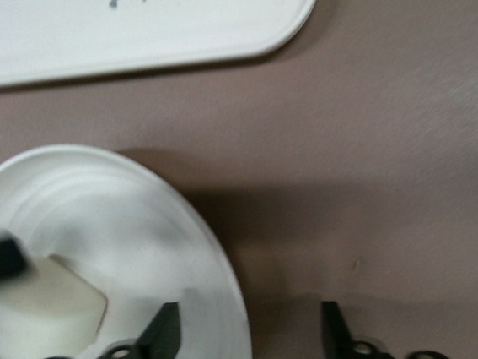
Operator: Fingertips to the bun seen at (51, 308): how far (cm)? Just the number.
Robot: 10.2
